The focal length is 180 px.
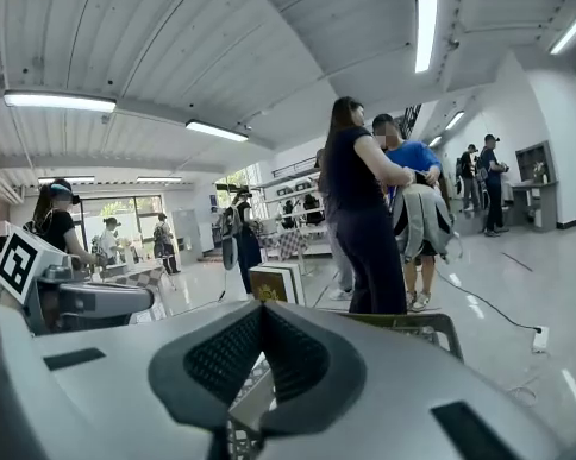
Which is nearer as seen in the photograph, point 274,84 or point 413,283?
point 413,283

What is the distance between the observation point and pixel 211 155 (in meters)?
3.835

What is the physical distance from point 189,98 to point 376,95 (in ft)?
10.301

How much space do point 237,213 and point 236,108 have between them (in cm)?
171.7

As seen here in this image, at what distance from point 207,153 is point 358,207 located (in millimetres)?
3970

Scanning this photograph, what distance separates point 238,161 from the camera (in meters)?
4.630

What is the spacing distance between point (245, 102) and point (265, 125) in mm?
844

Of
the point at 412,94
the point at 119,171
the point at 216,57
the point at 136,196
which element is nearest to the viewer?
the point at 216,57

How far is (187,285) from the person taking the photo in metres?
3.128

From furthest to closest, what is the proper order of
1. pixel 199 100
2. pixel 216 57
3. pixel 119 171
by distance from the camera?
1. pixel 119 171
2. pixel 199 100
3. pixel 216 57

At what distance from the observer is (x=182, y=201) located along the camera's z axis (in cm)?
466.8

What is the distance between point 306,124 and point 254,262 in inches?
115.73

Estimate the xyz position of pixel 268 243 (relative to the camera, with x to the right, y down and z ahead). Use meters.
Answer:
(-0.265, 0.180, 2.431)

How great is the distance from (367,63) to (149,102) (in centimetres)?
302.1

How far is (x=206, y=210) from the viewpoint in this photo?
5.098 meters

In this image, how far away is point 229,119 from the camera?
2.644m

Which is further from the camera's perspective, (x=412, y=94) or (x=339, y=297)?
(x=412, y=94)

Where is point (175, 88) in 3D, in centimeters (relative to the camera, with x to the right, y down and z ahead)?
(-137.1, -175.1, 157.0)

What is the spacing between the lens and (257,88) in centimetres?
204.0

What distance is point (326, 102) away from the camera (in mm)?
2678

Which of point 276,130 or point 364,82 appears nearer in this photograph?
point 364,82

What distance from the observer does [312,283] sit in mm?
2502

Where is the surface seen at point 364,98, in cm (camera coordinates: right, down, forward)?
(145.4, -234.6, 266.2)
